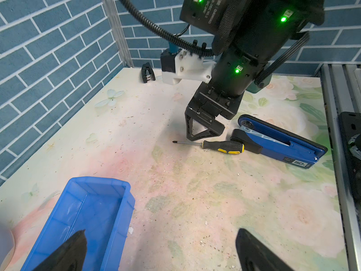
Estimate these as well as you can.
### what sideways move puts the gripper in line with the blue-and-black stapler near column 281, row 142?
9.4 in right

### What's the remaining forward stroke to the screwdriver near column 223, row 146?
around 8.8 in

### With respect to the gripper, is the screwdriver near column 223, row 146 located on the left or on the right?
right

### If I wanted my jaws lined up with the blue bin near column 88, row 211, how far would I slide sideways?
5.8 in left

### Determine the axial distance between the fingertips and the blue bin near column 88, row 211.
around 6.5 in

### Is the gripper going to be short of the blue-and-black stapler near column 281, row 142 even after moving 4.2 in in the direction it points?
yes

